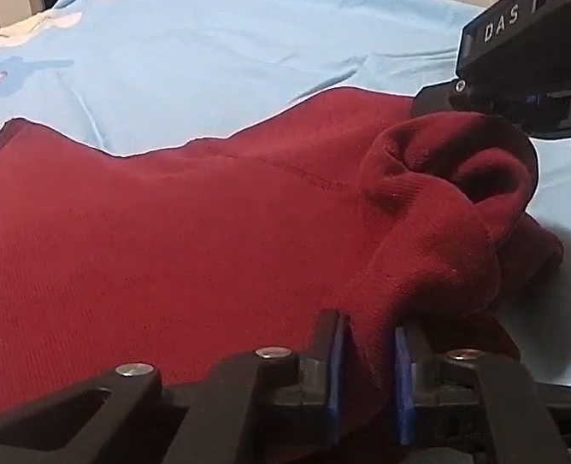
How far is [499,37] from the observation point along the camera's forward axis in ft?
0.62

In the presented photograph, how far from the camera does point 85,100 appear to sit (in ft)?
1.90

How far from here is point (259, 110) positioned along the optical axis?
464mm

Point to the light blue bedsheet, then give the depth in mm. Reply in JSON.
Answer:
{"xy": [208, 64], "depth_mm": 605}

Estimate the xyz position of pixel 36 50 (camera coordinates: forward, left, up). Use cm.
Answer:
(89.5, 38.4, 26.4)

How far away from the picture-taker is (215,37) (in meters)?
0.69

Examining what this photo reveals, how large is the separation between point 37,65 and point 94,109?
32.5 cm

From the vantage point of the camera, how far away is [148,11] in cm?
95.1

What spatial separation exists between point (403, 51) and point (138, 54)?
32.9cm

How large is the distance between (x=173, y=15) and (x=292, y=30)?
28.0 cm

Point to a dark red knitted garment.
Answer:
[123,252]

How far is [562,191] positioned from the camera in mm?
303

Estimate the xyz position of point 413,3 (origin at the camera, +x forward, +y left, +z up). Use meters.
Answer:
(0.671, -0.138, 0.253)

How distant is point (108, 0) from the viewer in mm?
1232

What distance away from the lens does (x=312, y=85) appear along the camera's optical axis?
493 millimetres

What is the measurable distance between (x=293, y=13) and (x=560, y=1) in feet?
2.06
